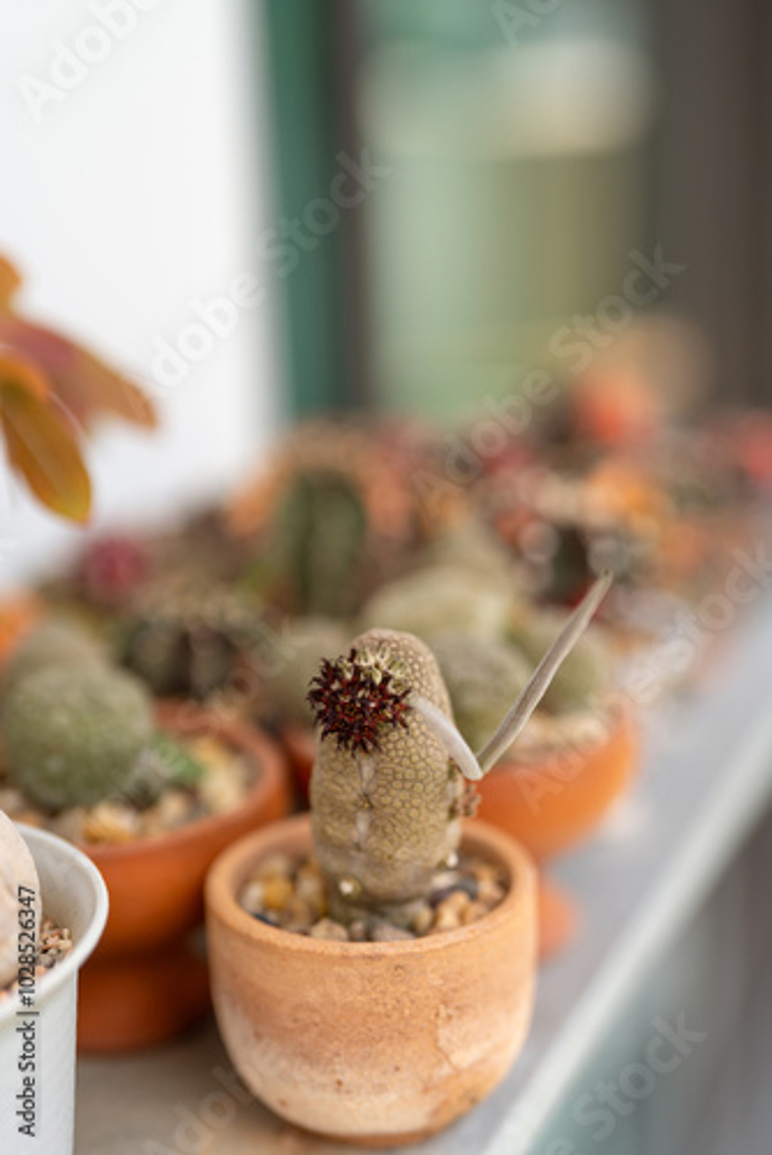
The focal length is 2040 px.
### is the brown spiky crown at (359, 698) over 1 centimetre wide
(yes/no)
yes

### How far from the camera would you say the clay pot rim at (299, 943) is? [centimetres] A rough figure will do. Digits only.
42

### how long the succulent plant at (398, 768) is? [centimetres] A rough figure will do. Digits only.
9

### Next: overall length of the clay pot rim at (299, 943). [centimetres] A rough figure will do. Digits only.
7

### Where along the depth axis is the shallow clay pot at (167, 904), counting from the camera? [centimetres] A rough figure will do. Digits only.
47

